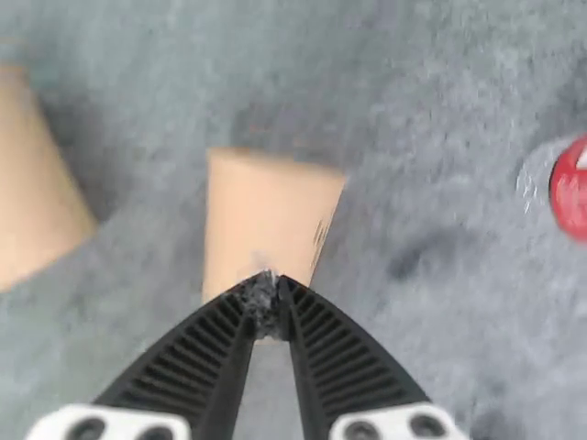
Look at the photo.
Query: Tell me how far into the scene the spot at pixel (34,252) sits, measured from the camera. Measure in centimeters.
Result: The spot at pixel (34,252) has a depth from the camera of 19.5cm.
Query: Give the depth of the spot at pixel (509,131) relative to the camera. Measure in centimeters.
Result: The camera sees the spot at pixel (509,131) at a depth of 26.1cm.
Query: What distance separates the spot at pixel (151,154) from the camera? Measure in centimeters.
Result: The estimated depth of the spot at pixel (151,154) from the camera is 24.8cm.
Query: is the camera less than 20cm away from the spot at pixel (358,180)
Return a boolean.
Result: False
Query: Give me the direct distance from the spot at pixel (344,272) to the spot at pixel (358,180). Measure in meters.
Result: The distance separating the spot at pixel (344,272) and the spot at pixel (358,180) is roughly 0.058m.
